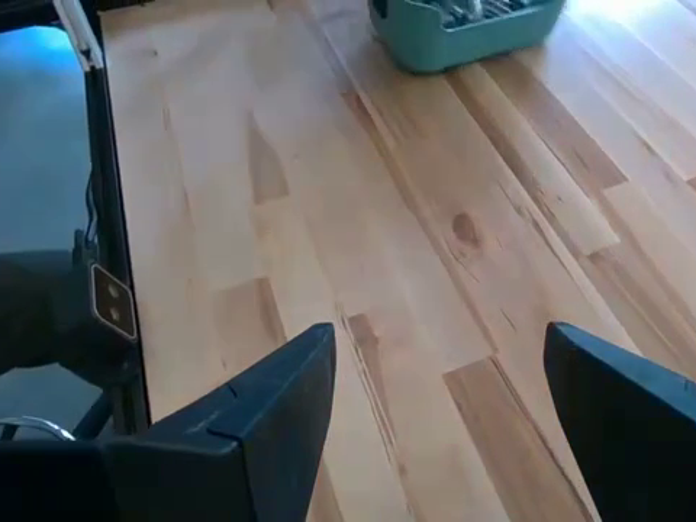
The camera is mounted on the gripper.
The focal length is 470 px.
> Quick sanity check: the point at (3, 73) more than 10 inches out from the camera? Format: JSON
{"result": true}
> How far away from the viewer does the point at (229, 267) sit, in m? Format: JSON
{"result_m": 0.37}
